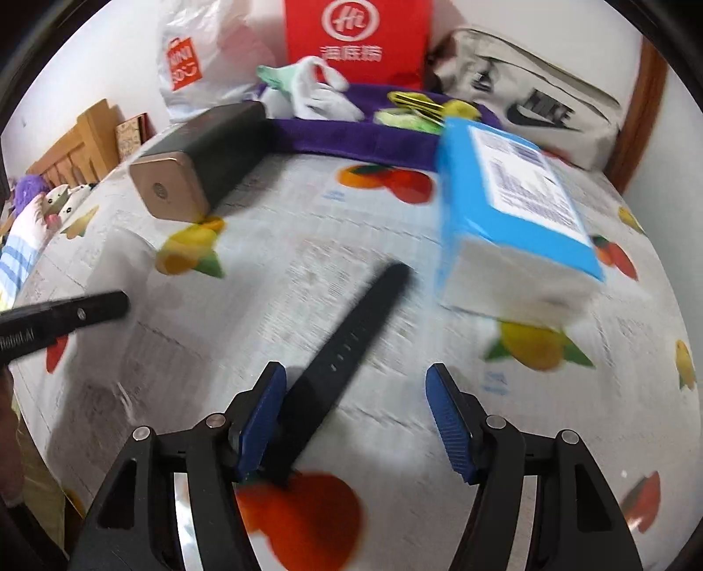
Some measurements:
Q1. Tell me whether point 421,286 is closer to the camera than point 274,114. (yes/no)
A1. yes

Q2. Tell me how far into the scene point 356,479 sits, measured from the camera.
A2. 96 millimeters

Q3. What's the z-distance of point 551,349 from the camera?
A3. 130 millimeters

